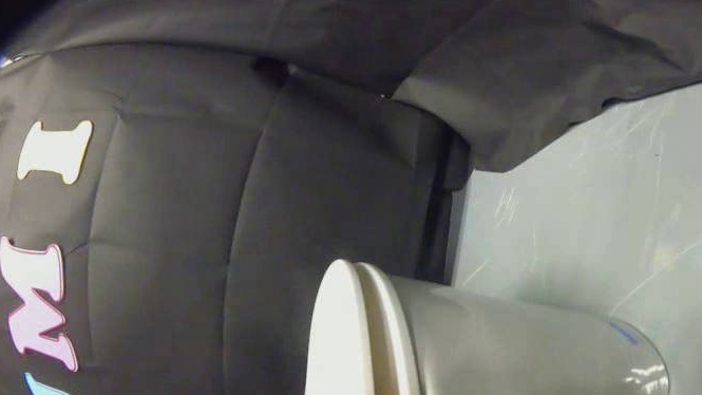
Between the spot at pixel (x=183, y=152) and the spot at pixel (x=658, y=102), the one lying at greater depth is the spot at pixel (x=183, y=152).
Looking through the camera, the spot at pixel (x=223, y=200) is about 0.674m away.
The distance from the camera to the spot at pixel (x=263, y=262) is 0.681m.
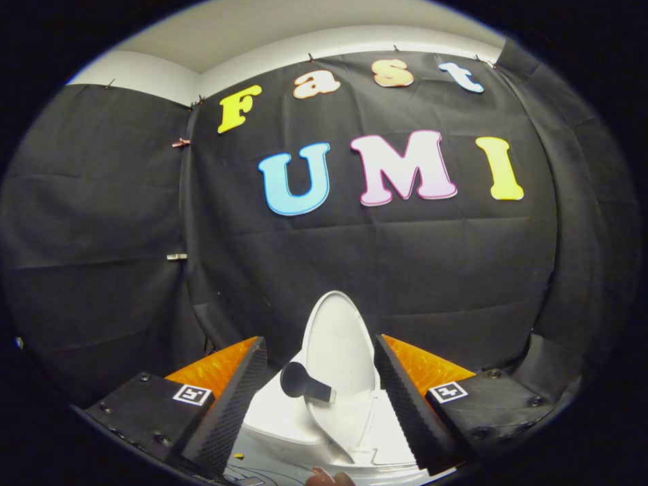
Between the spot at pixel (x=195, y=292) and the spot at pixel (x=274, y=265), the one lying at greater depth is the spot at pixel (x=195, y=292).
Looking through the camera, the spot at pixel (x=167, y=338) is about 0.825m away.
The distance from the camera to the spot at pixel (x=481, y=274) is 0.642m.
